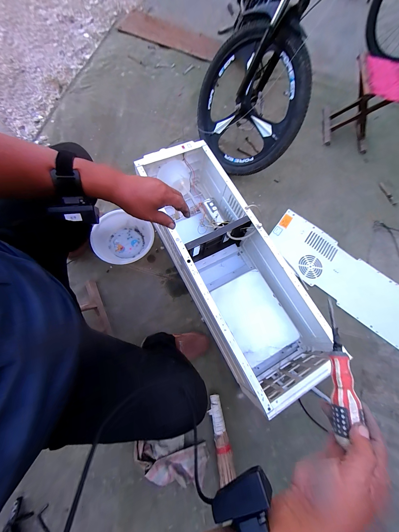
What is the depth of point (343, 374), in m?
0.28
